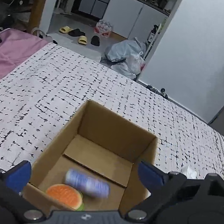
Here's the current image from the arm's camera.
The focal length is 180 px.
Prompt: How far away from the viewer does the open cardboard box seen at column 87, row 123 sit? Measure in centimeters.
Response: Close to 36.1 cm.

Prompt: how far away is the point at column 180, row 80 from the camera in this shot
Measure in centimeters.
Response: Maybe 159.1 cm.

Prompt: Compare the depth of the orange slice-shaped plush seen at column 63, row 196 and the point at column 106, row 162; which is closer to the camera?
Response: The orange slice-shaped plush seen at column 63, row 196, it seems.

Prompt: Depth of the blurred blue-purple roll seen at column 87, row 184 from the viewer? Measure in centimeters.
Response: Somewhere near 27.2 cm.

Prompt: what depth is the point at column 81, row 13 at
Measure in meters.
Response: The depth is 2.986 m.

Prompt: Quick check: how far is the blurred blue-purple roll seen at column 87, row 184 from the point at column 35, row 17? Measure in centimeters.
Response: About 101.7 cm.

